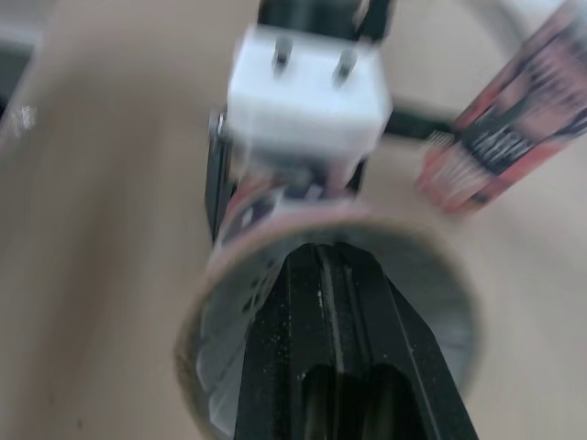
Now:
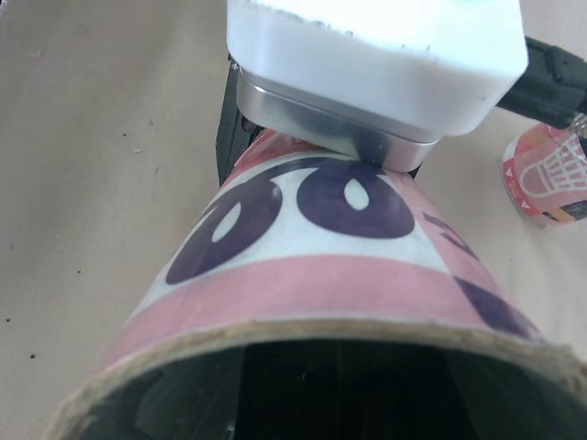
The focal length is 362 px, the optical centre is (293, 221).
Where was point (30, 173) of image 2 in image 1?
[53, 268]
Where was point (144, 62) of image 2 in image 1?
[127, 163]
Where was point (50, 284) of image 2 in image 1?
[92, 355]
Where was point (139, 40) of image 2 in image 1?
[119, 147]
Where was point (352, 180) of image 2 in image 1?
moved
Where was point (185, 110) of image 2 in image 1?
[169, 192]
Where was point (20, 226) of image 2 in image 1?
[54, 313]
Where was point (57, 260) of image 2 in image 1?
[92, 334]
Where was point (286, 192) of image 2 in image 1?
moved
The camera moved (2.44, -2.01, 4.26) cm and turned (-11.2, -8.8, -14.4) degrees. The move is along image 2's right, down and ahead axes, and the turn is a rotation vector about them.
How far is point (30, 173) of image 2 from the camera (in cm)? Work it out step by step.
Same point in image 1: (53, 268)
Lens distortion: small
With the camera's turn undone = (53, 268) rotated by (11.2, 8.8, 14.4) degrees = (129, 147)
Shift in x = 129 − 30 = 99 px
Pixels from centre = 129 − 293 = -164 px
Depth = (focal length × move right − pixels from centre × move ahead) ÷ shift = (362 × 2.44 − (-164) × 4.26) ÷ 99 = (883.28 − (-698.64)) ÷ 99 = 1581.92 ÷ 99 = 16.0 cm
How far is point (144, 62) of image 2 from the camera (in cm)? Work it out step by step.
Same point in image 1: (127, 163)
Lens distortion: small
With the camera's turn undone = (127, 163) rotated by (11.2, 8.8, 14.4) degrees = (210, 59)
Shift in x = 210 − 144 = 66 px
Pixels from centre = 210 − 293 = -83 px
Depth = (focal length × move right − pixels from centre × move ahead) ÷ shift = (362 × 2.44 − (-83) × 4.26) ÷ 66 = (883.28 − (-353.58)) ÷ 66 = 1236.86 ÷ 66 = 18.7 cm
